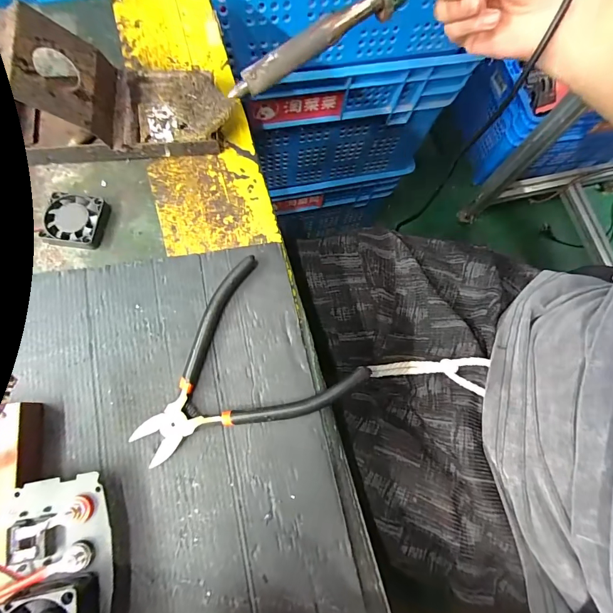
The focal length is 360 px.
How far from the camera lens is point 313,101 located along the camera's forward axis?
22.26 inches

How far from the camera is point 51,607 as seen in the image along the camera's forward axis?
183 mm

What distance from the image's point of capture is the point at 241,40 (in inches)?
17.82

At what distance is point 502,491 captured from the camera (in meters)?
0.306

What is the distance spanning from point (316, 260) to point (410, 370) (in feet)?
0.531

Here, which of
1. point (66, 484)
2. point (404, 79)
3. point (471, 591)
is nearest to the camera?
point (66, 484)

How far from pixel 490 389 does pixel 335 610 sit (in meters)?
0.204

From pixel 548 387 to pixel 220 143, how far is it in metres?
0.345

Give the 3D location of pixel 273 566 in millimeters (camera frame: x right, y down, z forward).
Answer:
(-21, 163, 227)

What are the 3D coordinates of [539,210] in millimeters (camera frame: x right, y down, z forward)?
(762, -315, 1182)

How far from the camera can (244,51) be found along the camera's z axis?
467 mm

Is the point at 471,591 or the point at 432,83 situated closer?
the point at 471,591

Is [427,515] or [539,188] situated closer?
[427,515]

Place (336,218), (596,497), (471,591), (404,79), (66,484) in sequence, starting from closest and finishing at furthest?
(66,484) → (596,497) → (471,591) → (404,79) → (336,218)

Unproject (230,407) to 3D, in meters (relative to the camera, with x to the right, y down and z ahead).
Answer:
(-0.053, 0.070, 0.253)

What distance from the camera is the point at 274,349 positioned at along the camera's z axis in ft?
0.868

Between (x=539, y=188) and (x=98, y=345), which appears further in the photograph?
(x=539, y=188)

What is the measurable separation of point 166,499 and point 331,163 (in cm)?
67.7

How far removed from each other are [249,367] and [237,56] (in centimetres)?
42.8

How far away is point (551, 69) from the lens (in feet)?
0.981

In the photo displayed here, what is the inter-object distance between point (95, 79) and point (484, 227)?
1.241m

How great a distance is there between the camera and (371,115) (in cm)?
61.0

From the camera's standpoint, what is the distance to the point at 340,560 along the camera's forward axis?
23.0cm
